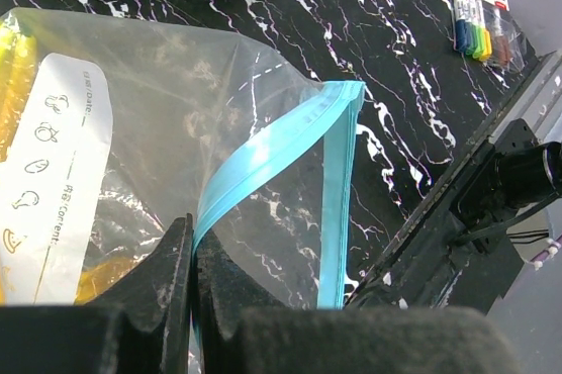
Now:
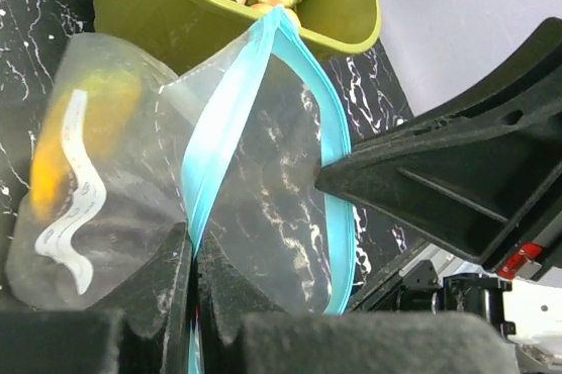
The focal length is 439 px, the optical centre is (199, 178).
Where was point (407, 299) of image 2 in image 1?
[507, 166]
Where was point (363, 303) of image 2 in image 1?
[455, 184]
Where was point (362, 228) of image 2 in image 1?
[436, 98]
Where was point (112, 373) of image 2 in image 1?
on the gripper
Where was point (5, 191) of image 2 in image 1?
out of view
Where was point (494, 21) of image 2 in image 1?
out of view
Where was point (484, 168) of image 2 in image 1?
moved
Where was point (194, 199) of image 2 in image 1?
moved
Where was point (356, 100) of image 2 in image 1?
out of view
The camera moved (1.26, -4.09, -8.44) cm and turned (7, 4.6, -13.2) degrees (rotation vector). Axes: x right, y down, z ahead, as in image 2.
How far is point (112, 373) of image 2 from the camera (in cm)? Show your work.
Match in image 1: it moves with the camera, so can't triangulate
Depth by eye ≈ 3.6 cm
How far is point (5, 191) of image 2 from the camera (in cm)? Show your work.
Match in image 1: out of view, so can't triangulate
Depth by eye ≈ 37.9 cm
